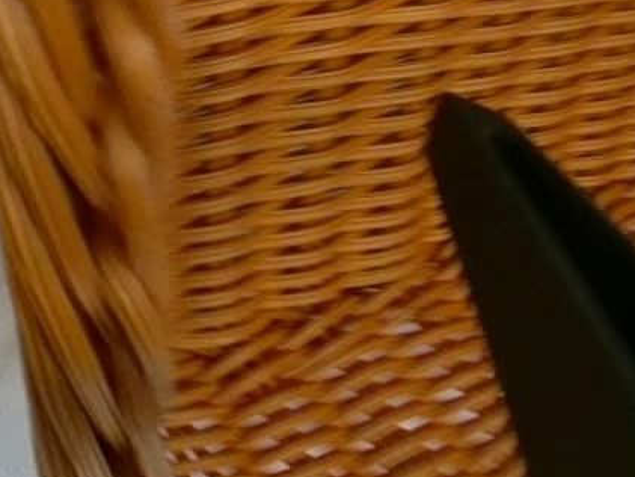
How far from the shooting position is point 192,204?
203 mm

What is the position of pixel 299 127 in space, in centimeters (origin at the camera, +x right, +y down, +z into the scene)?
(-0.5, -2.4, 20.9)

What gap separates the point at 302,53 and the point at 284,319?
0.067 metres

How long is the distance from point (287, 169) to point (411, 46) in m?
0.038

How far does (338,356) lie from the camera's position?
239 mm

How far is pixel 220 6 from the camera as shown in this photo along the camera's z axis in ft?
0.595

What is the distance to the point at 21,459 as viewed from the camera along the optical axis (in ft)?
0.684

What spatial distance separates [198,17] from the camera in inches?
7.07

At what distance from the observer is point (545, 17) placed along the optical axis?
242 mm

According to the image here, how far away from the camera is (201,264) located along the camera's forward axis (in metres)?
0.213

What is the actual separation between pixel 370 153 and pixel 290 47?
0.123 ft

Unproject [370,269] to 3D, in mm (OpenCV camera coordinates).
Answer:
(11, 7, 243)

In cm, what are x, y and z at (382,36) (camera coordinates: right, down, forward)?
(1.3, -4.2, 20.9)

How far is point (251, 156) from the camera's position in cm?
20.5

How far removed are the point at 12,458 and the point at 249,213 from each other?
0.244ft

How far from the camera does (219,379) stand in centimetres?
22.7
